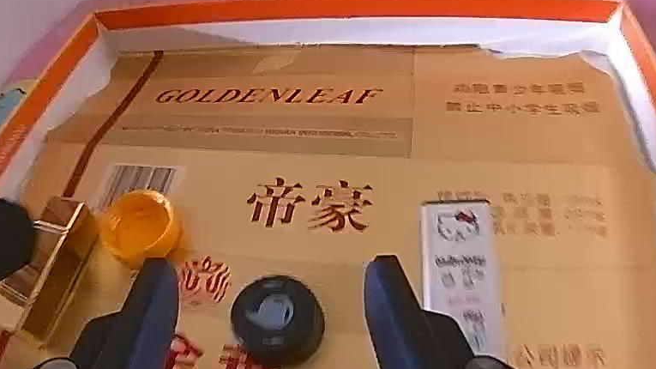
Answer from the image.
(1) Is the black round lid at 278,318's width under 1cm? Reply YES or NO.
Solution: NO
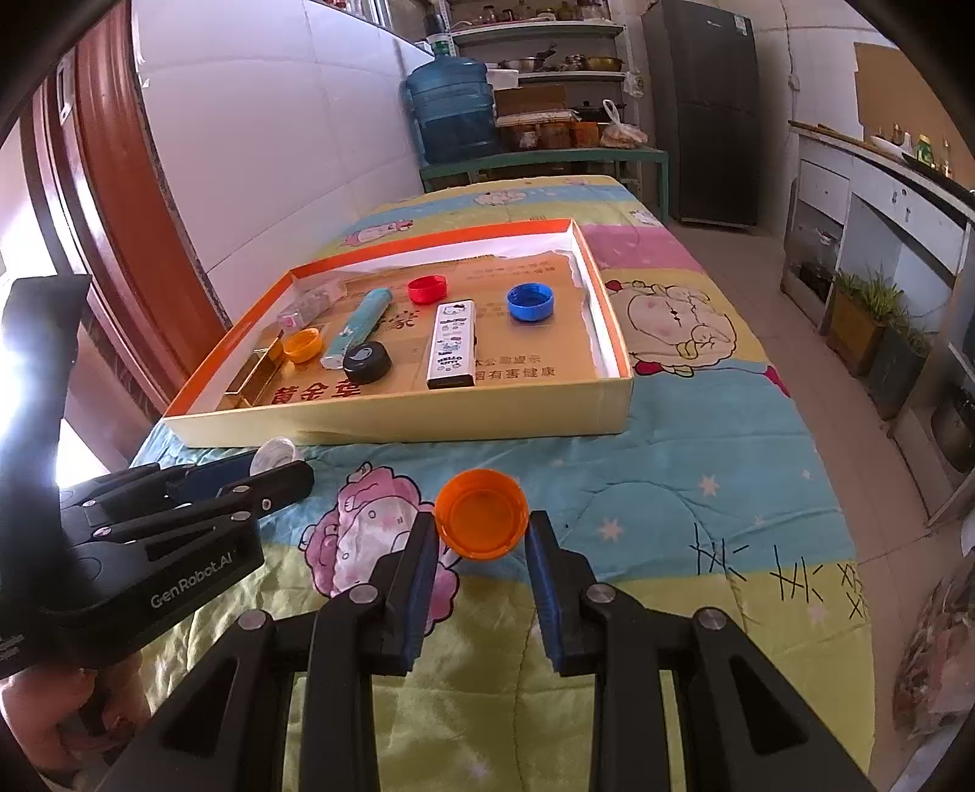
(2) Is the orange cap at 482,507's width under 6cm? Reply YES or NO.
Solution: YES
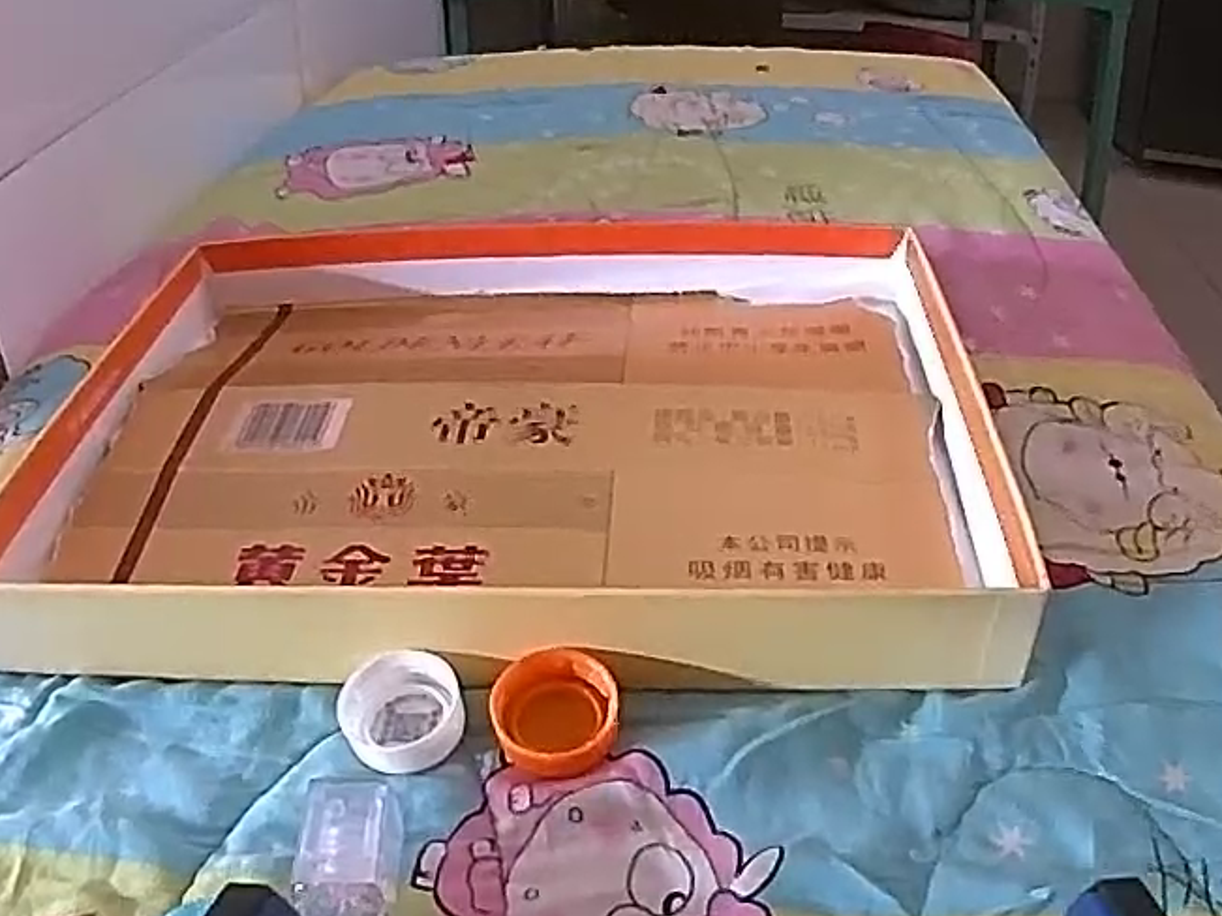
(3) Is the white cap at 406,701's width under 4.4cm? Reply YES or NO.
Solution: YES
